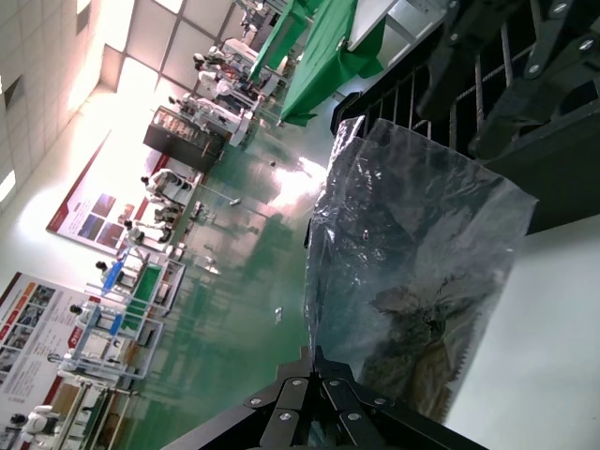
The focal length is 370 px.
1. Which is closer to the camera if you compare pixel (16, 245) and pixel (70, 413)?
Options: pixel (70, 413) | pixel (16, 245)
pixel (70, 413)
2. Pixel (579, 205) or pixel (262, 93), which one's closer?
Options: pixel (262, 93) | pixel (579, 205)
pixel (579, 205)
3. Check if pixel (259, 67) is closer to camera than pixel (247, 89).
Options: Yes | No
Yes
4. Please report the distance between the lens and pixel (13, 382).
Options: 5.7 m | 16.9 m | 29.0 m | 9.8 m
5.7 m
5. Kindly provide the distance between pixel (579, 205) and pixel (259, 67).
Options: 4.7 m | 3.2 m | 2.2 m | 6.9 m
4.7 m
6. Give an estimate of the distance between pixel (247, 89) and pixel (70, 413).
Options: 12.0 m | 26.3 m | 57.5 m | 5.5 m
5.5 m
